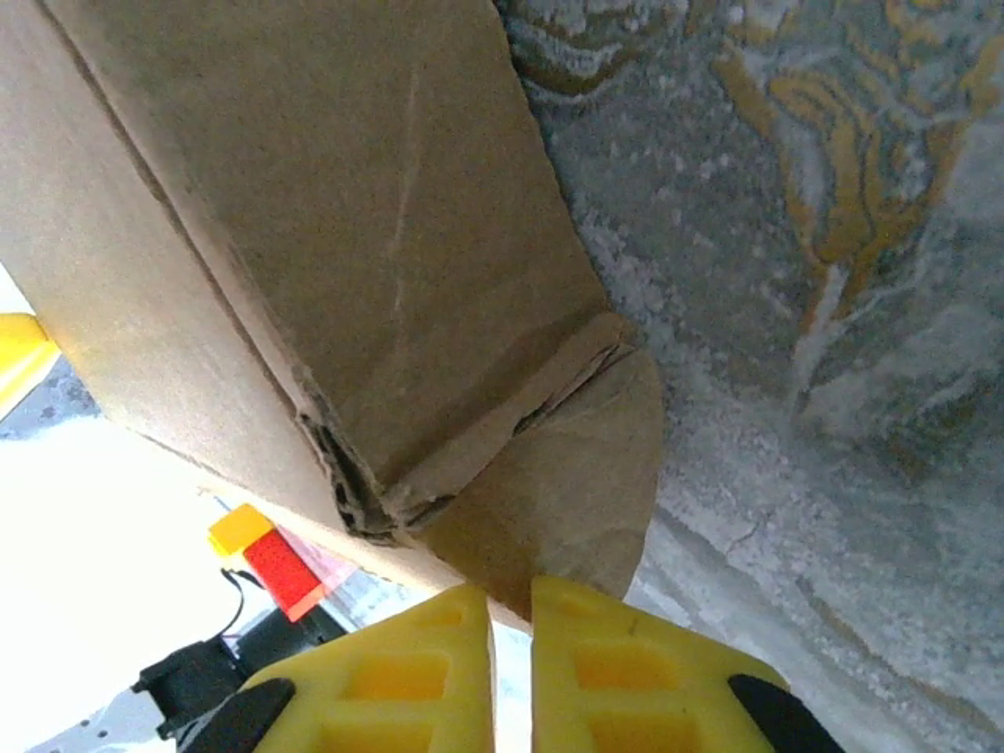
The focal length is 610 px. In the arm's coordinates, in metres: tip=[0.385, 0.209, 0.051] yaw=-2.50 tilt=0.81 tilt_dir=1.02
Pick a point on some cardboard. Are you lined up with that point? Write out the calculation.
Cardboard: pixel (291, 239)
Spot straight below the gripper: (578, 541)
Gap right in the image ≈ -0.025 m
Gap up in the image ≈ 0.056 m
Image right, in the arm's axes = (cos(yaw), sin(yaw)) = (cos(-2.50), sin(-2.50)) = (-0.801, -0.598)
Image up, in the arm's axes = (-sin(yaw), cos(yaw)) = (0.598, -0.801)
Move = gap right × image right + gap up × image up = -0.025 × (-0.801, -0.598) + 0.056 × (0.598, -0.801) = (0.054, -0.030) m
Goal = tip + move = (0.385, 0.209) + (0.054, -0.030) = (0.439, 0.179) m
Distance to move = √(0.054² + (-0.030)²) = 0.062 m
Lined up (within 0.02 m)? 0.062 ≥ 0.02, so no
